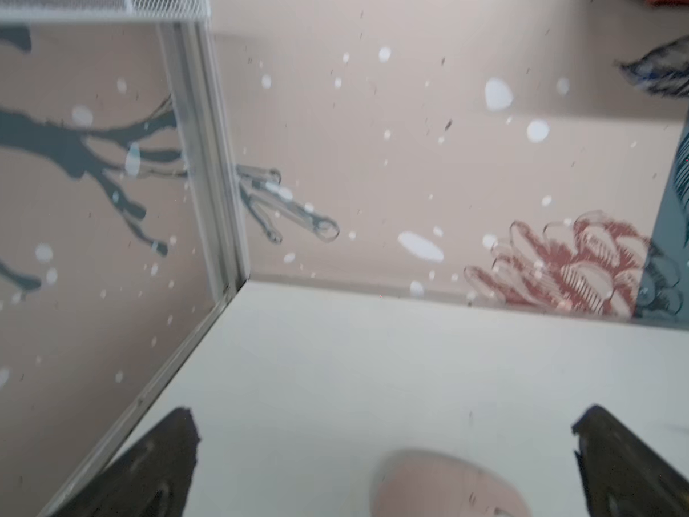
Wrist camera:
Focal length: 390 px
- How far in the gripper's pointing direction does the pink mouse lie beyond the fingertips in cm? Just the number.
= 8.2
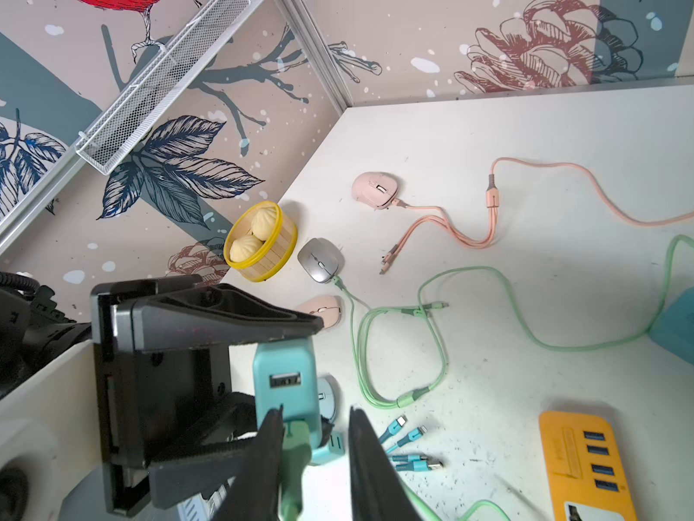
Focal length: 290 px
- How far in the gripper's pointing direction does the green lead lie beyond the fingertips in cm? Just the number.
= 34.0
